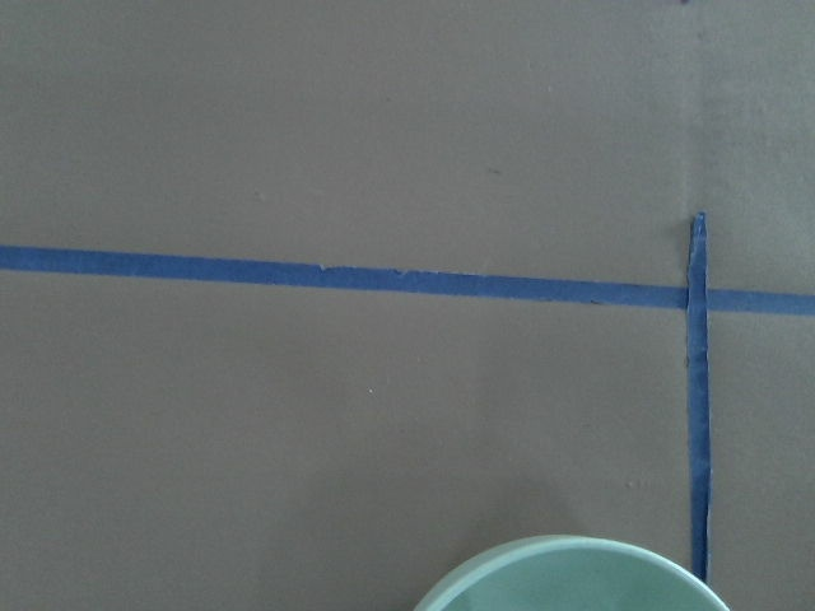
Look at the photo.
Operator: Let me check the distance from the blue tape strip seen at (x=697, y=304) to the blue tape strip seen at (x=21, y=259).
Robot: about 287 mm
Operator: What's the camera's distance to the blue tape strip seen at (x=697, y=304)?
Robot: about 266 mm
